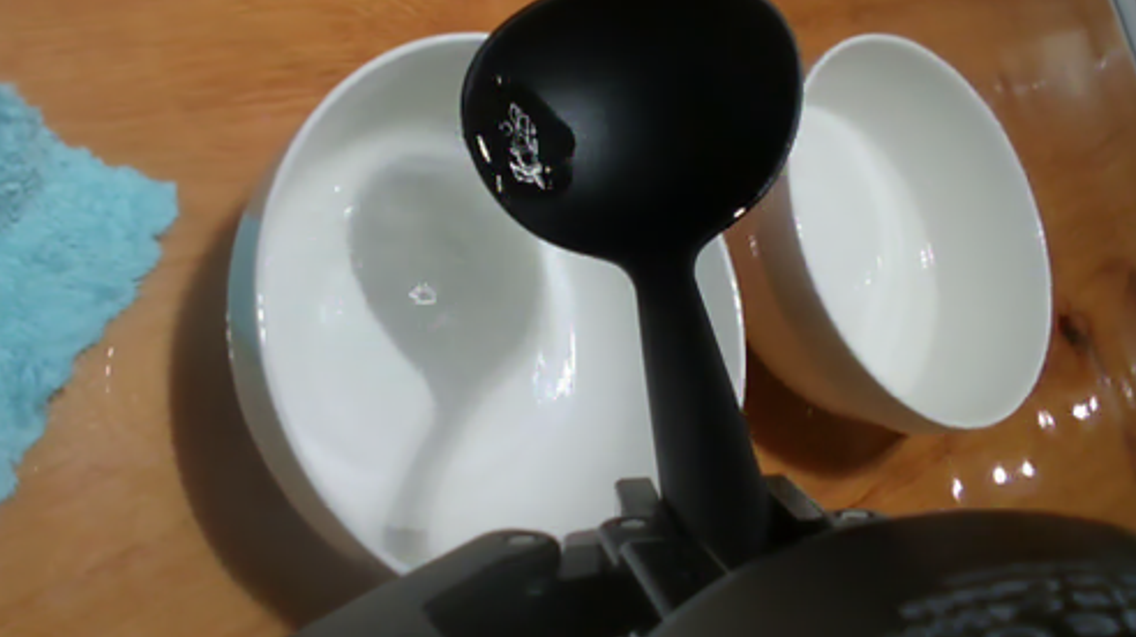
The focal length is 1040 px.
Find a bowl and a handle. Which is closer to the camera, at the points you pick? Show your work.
Bowl: at (897, 280), depth ≈ 54.1 cm
Handle: at (712, 488), depth ≈ 15.3 cm
Compare the depths: 15.3 < 54.1
Closer to the camera: handle
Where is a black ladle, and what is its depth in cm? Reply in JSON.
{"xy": [631, 107], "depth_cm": 23.2}
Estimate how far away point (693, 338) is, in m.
0.186
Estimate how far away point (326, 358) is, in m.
0.359
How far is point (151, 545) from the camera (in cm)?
32.5
